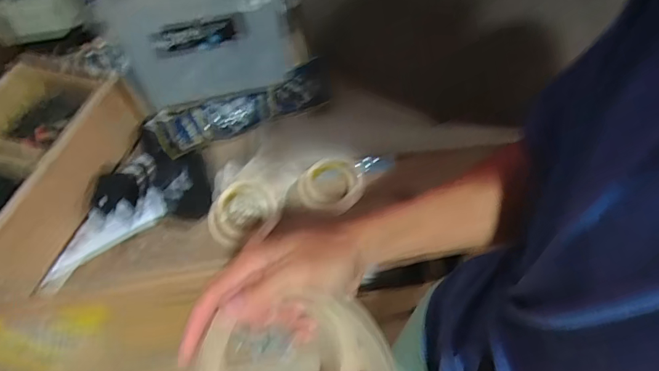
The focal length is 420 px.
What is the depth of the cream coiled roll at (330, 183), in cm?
71.8
